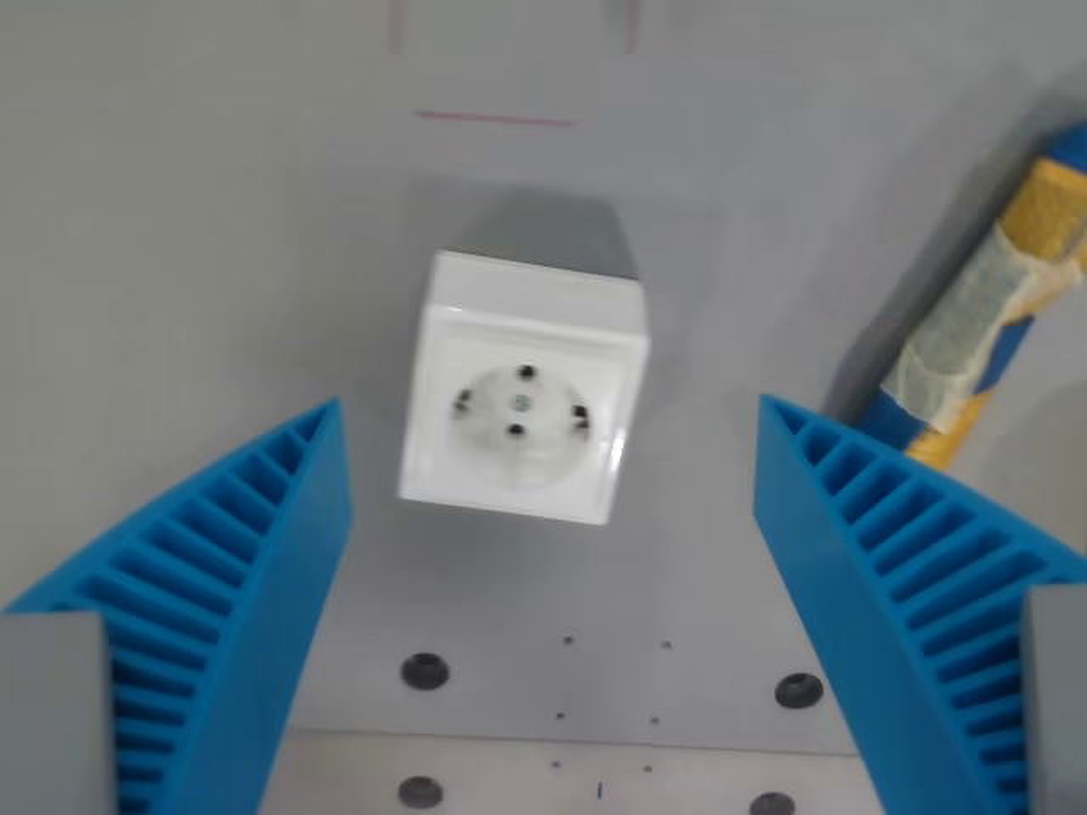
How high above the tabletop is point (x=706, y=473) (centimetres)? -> Relative to the tabletop, the height of point (x=706, y=473) is 0.0 cm.
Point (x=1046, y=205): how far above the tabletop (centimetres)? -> Relative to the tabletop, the height of point (x=1046, y=205) is 2.5 cm.
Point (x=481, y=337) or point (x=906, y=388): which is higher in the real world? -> Of point (x=481, y=337) and point (x=906, y=388), point (x=481, y=337) is higher.
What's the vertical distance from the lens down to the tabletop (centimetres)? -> The camera is 30.5 cm above the tabletop.
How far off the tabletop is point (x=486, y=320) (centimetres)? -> Relative to the tabletop, the height of point (x=486, y=320) is 4.7 cm.
